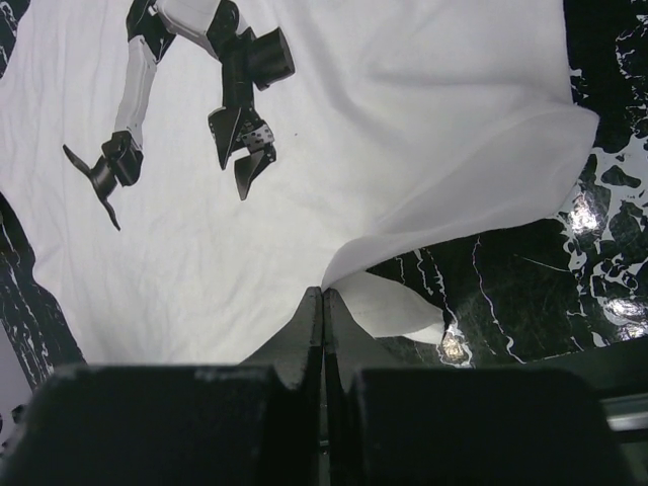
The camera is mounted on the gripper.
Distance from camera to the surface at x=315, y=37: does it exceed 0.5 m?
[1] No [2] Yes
[1] No
